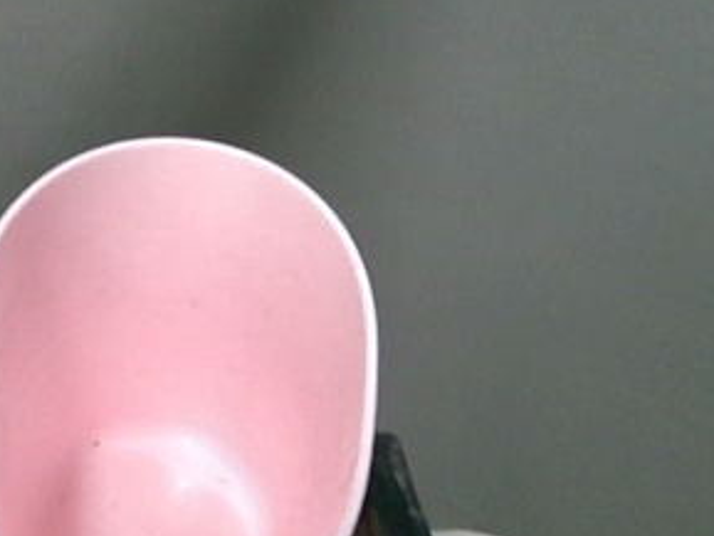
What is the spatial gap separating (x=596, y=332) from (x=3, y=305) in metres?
0.382

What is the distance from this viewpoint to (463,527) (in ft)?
1.333

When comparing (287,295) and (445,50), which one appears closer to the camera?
(287,295)

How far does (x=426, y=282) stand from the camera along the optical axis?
47.8 centimetres

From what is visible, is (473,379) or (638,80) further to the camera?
(638,80)

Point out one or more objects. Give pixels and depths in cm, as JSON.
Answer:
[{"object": "cup", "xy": [164, 376], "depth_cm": 19.1}]

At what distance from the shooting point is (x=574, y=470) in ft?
1.433

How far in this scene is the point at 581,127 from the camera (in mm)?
582

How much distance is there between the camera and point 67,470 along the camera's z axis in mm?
190

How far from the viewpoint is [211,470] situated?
0.198m

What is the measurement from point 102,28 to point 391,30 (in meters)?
0.179

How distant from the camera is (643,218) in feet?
1.800

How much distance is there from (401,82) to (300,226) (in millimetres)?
421

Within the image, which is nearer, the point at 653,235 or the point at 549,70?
the point at 653,235

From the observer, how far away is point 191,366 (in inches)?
7.46

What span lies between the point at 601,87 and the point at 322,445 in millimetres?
487

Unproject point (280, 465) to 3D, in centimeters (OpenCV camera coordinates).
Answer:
(-1.5, 3.8, 18.9)

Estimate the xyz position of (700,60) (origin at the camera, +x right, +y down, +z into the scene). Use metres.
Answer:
(0.226, -0.139, 0.659)
